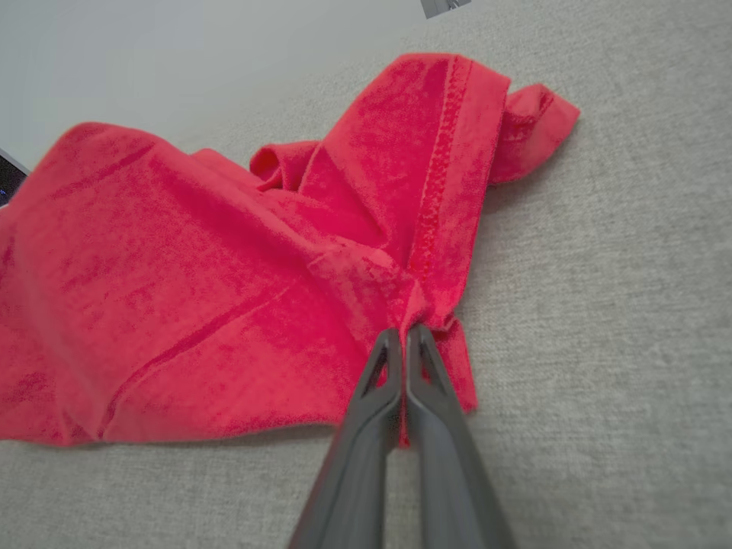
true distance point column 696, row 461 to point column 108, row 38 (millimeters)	905
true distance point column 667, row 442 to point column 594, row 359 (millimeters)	22
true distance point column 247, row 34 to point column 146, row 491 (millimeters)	690
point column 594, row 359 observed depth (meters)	0.08
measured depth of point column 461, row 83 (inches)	4
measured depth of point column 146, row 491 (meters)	0.13
